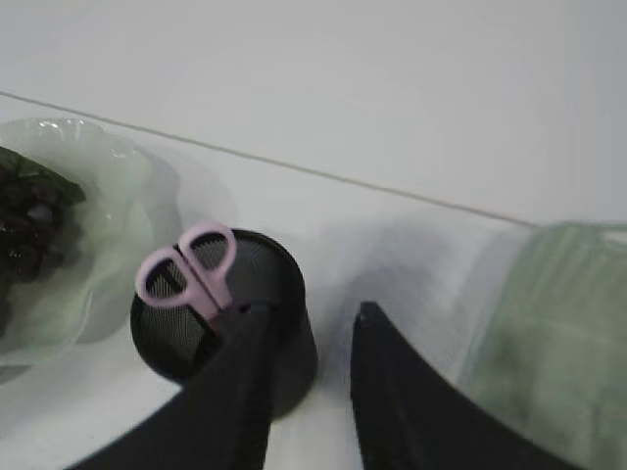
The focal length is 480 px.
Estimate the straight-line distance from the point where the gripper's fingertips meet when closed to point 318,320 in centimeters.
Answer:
20.9

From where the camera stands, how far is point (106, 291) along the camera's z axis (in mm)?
298

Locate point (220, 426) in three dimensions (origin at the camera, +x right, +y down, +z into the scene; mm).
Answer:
(-14, 30, 70)

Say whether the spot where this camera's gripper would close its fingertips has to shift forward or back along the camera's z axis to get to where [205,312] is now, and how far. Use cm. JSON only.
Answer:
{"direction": "forward", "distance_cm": 13.5}

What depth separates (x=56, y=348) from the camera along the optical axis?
0.276 metres

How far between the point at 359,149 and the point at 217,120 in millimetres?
134

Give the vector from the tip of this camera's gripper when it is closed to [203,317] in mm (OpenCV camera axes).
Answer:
(-59, 29, 138)

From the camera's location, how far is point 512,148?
1.292ft

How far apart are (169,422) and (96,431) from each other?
10.79 inches

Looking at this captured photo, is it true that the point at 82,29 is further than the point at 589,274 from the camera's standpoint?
Yes

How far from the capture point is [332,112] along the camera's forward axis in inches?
17.15

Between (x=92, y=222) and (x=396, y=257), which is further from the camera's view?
(x=92, y=222)

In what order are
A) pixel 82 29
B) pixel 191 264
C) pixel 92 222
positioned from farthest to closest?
1. pixel 82 29
2. pixel 92 222
3. pixel 191 264

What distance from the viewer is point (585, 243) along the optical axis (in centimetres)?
31.5

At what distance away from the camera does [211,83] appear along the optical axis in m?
0.470

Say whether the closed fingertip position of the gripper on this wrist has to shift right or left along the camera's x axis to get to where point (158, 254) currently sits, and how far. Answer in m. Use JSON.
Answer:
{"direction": "left", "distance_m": 0.072}

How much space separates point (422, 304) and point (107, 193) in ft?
0.831

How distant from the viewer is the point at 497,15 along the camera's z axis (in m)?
0.494

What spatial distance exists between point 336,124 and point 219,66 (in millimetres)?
146

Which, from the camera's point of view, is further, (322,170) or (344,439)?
(322,170)

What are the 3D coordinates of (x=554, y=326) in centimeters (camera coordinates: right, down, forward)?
(15.1, 6.9, 30.5)

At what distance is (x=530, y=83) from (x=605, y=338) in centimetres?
23.7

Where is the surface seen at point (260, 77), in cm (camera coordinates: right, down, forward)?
(-5.3, -13.5, 46.9)

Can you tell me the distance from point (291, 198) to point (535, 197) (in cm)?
18.6

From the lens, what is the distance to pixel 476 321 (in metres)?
0.316

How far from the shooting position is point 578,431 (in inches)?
10.67

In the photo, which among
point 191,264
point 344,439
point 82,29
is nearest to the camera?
point 191,264
